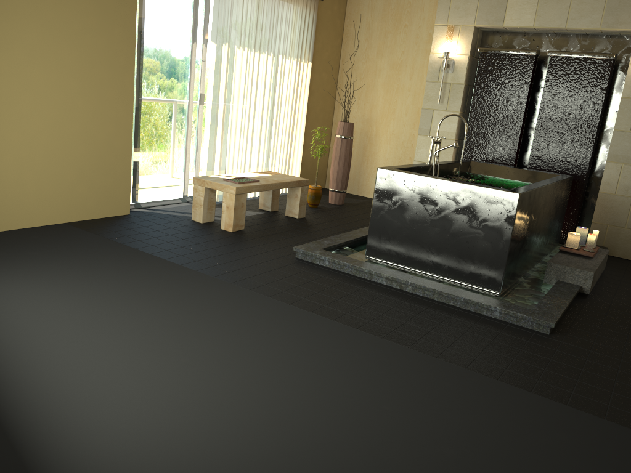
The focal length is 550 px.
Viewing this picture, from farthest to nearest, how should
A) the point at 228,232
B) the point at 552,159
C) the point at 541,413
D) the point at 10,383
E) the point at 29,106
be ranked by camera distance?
the point at 552,159 > the point at 228,232 > the point at 29,106 > the point at 541,413 > the point at 10,383

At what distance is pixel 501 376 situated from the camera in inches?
105

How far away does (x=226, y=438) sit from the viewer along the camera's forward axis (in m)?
1.95

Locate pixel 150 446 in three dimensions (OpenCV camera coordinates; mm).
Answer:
(-560, 743, 1856)

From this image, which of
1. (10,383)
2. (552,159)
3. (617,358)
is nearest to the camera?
(10,383)

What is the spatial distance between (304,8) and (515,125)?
2733 millimetres

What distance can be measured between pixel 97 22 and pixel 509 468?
416cm

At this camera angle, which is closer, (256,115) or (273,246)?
(273,246)

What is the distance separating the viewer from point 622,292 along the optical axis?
4.27 m

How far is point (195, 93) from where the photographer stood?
555cm

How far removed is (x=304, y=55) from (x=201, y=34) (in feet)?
4.90

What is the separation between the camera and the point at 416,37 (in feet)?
21.8

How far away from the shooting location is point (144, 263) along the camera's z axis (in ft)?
12.1

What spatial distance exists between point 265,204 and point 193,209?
0.98 metres

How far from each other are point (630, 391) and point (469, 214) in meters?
1.52

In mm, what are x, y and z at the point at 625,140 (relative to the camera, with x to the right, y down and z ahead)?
(3003, -847, 5289)

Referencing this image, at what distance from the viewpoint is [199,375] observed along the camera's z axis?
2343 mm

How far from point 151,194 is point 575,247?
3874mm

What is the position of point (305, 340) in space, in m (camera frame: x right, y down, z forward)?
(-0.05, 0.58, 2.80)

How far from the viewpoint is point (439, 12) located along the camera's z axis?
241 inches

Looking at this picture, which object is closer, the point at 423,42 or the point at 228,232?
the point at 228,232

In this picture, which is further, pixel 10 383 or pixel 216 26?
pixel 216 26

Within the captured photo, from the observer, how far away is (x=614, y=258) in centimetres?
541
